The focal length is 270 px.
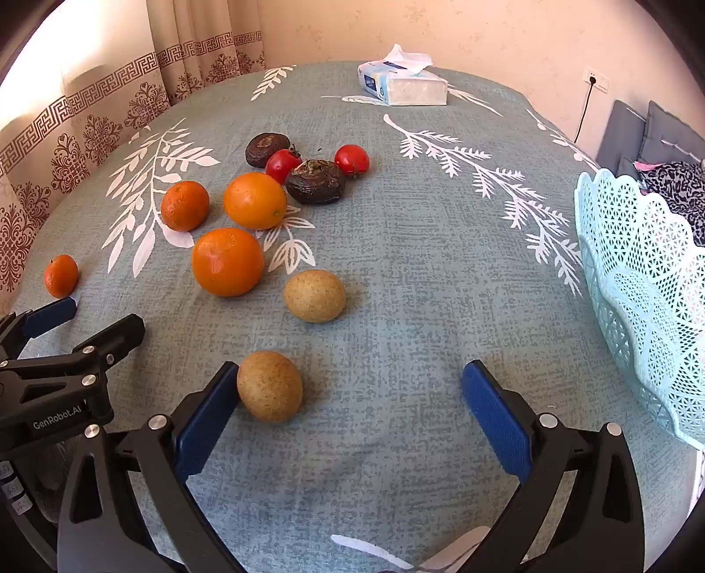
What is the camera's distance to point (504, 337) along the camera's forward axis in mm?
116

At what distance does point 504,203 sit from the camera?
0.579 ft

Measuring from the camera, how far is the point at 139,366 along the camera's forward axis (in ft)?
0.363

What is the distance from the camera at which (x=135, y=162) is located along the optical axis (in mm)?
257

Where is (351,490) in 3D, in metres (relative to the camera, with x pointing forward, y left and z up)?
(0.081, -0.001, -0.075)

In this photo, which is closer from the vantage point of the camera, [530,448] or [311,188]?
[530,448]

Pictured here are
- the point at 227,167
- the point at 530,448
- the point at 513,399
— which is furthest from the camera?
the point at 227,167

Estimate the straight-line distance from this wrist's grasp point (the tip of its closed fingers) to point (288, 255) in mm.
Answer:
70

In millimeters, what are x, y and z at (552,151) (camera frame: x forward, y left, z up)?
(234, -254, 172)

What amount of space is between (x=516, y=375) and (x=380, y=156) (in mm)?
196

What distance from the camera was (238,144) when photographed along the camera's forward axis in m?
0.247

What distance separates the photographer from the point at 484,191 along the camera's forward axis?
184 mm

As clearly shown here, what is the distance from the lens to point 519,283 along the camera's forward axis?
134 mm

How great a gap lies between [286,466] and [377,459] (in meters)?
0.035

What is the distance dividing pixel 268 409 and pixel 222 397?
0.018 m

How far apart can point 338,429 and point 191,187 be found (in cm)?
17.8

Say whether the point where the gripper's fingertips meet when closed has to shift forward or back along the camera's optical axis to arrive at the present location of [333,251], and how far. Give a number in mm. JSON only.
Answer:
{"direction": "forward", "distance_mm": 25}

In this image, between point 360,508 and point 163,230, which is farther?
point 163,230

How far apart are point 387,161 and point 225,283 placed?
16.2 centimetres

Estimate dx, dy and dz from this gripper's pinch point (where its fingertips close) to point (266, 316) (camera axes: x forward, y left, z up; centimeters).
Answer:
(0.0, 4.2, 2.3)

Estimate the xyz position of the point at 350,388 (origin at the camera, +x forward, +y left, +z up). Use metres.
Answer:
(0.106, 0.000, -0.041)

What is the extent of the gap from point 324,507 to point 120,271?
0.206 meters

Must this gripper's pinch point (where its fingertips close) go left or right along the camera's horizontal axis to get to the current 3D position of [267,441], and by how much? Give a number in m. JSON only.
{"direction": "left", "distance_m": 0.034}

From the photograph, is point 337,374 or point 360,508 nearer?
point 360,508

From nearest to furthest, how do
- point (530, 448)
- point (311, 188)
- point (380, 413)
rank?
point (530, 448) < point (380, 413) < point (311, 188)

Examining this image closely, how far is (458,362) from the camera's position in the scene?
4.36 inches

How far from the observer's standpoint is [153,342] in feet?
0.390
